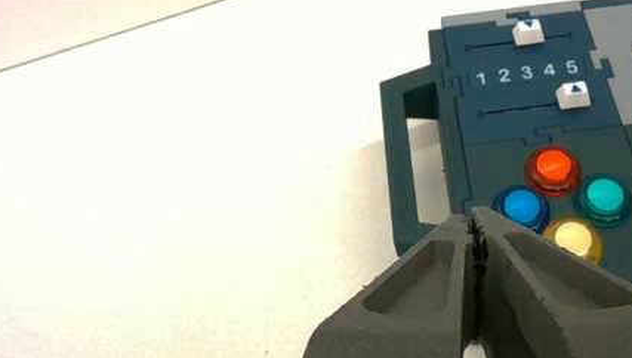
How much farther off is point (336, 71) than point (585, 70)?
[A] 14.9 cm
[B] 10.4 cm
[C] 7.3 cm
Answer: [A]
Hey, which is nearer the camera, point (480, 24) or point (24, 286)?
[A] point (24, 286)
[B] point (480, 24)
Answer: [B]
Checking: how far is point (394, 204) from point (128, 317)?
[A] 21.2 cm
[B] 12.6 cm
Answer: [A]
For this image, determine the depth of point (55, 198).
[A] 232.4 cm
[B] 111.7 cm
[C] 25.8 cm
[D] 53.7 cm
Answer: [D]
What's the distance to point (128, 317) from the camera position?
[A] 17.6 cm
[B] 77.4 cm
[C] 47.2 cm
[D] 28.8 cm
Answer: [C]
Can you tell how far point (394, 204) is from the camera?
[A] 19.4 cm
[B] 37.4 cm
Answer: [B]
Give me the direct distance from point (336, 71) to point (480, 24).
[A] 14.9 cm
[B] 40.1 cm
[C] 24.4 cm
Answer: [A]
